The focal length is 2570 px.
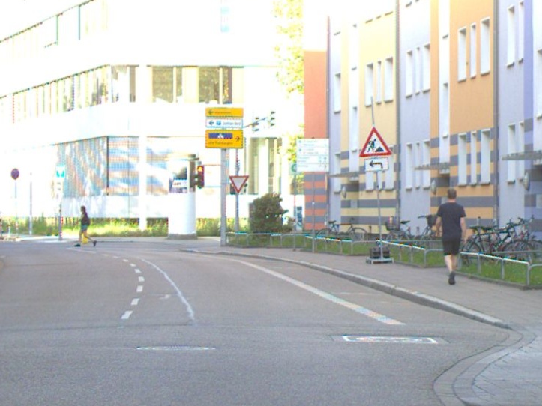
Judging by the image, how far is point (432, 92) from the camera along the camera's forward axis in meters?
77.8

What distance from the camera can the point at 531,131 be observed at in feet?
202

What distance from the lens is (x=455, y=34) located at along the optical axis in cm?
7325

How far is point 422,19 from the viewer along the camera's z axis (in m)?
79.0

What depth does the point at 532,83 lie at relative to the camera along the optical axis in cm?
6138

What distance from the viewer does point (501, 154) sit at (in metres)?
66.8

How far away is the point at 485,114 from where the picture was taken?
68.3 m

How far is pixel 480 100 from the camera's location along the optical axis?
227ft
